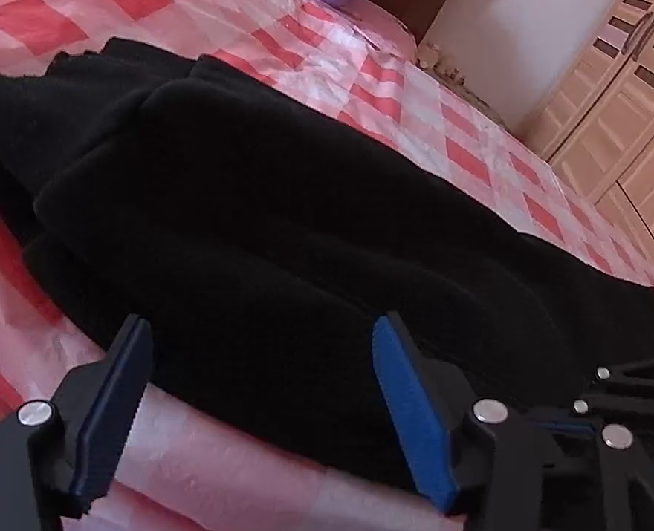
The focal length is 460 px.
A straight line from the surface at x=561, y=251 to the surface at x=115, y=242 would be 34.6 centimetres long.
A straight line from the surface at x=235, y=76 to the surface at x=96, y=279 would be 14.6 centimetres long.
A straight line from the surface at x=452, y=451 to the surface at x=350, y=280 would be 14.1 centimetres long.
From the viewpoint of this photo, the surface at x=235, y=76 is 23.3 centimetres away.
